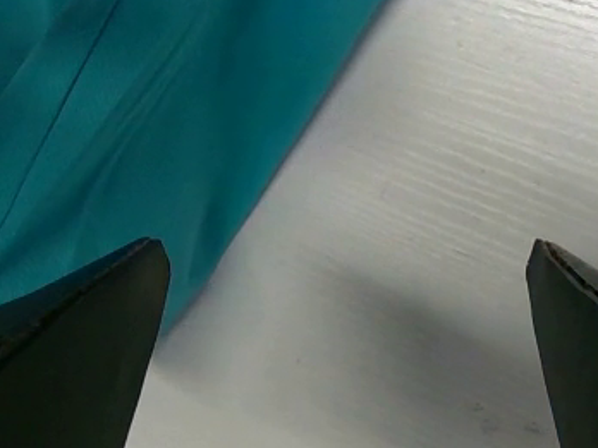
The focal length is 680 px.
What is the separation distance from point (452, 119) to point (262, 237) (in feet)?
0.29

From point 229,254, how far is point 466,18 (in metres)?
0.13

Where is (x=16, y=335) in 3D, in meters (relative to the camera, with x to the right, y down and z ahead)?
(-0.038, 0.015, 0.096)

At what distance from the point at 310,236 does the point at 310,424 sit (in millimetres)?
77

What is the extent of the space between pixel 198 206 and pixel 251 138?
0.03m

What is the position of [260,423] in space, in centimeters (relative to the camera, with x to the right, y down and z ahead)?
(-1.5, 8.1, 28.4)

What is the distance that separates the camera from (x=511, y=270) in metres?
0.22

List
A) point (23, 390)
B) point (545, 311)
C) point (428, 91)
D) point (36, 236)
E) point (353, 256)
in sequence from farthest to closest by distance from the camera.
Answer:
1. point (353, 256)
2. point (428, 91)
3. point (36, 236)
4. point (545, 311)
5. point (23, 390)

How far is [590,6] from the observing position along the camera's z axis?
19.7 cm

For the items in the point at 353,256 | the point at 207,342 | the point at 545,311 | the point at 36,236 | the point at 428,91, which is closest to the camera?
the point at 545,311

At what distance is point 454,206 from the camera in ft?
0.75

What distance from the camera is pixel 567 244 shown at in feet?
0.70

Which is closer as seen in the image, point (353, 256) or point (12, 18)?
point (353, 256)

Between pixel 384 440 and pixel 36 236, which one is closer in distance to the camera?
pixel 36 236

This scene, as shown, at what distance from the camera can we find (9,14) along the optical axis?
0.30 m

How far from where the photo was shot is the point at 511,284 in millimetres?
224

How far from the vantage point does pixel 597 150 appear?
0.20 meters

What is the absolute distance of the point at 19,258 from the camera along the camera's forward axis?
0.20 m

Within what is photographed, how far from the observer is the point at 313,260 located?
258 millimetres

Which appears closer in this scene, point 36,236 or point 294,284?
point 36,236

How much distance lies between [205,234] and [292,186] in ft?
0.13

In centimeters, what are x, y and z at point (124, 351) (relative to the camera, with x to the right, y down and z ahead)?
(-3.2, 2.4, 13.1)

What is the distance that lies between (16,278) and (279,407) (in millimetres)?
120
